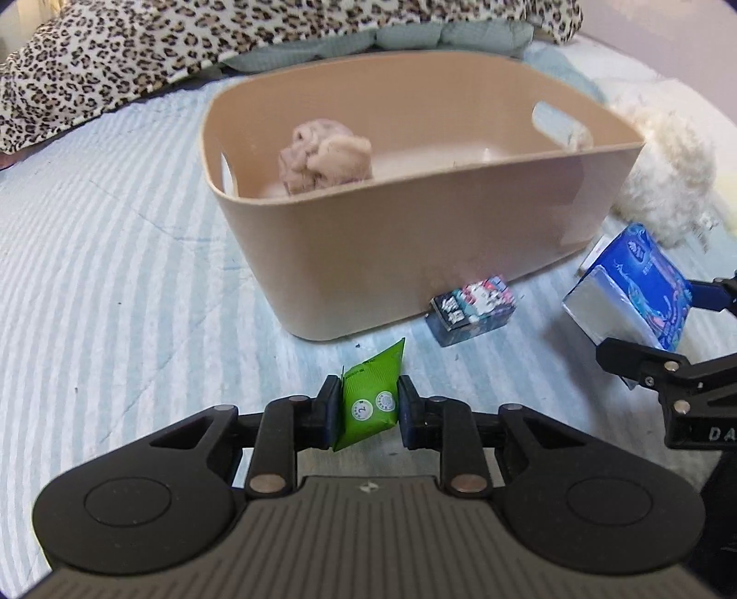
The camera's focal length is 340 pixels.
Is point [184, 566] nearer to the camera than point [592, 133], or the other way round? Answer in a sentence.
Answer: It's point [184, 566].
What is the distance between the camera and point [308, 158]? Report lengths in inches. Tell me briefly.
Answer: 9.2 in from the camera.
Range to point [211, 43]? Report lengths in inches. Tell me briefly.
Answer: 16.8 in from the camera.
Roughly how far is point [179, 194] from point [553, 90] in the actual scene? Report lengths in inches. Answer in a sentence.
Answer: They're about 14.5 in apart.
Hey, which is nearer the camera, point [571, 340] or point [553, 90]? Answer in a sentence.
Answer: Point [571, 340] is nearer the lens.
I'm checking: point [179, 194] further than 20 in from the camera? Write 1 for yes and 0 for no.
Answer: 0
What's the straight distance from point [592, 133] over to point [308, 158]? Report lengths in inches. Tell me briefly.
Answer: Best guess: 9.4 in.
